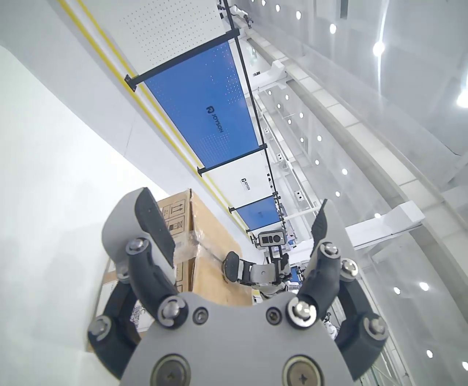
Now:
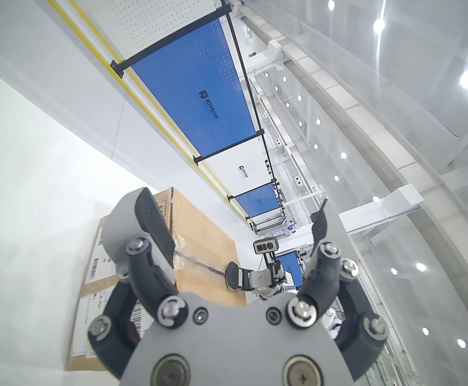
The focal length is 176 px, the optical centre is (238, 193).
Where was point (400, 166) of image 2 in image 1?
[400, 183]
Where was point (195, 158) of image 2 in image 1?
[199, 170]
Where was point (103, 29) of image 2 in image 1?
[120, 46]
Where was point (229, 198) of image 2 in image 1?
[230, 210]
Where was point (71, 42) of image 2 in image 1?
[89, 56]
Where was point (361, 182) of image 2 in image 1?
[362, 198]
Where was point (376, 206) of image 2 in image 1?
[377, 222]
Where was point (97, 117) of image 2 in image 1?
[110, 127]
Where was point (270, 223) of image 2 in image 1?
hidden
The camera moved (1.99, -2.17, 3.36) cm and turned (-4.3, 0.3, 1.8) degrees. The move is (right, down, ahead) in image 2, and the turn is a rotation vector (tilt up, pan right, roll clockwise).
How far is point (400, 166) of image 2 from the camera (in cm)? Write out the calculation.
Match in image 1: (400, 183)
Lens distortion: too large to triangulate
Estimated depth: about 603.2 cm
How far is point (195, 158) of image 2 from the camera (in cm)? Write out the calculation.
Match in image 1: (199, 170)
Lens distortion: small
Corrected for the turn = (199, 170) rotated by (4.3, -0.3, -1.8) degrees = (197, 158)
Parallax in x = 197 - 195 = 2 px, too small to triangulate
Estimated depth: about 276.3 cm
